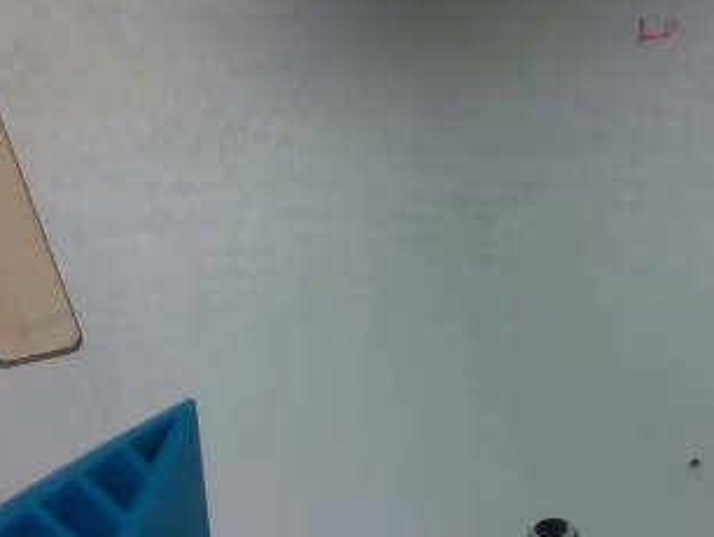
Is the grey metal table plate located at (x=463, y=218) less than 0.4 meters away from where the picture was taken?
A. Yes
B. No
B. No
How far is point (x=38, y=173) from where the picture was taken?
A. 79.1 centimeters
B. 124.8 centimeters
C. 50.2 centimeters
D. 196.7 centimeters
C. 50.2 centimeters
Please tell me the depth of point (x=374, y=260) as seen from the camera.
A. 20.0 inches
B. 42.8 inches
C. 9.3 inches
A. 20.0 inches
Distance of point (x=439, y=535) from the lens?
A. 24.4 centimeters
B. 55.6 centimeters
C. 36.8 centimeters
B. 55.6 centimeters
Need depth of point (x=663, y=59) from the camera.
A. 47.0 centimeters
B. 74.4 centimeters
A. 47.0 centimeters
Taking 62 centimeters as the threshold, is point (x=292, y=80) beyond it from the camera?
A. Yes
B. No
B. No
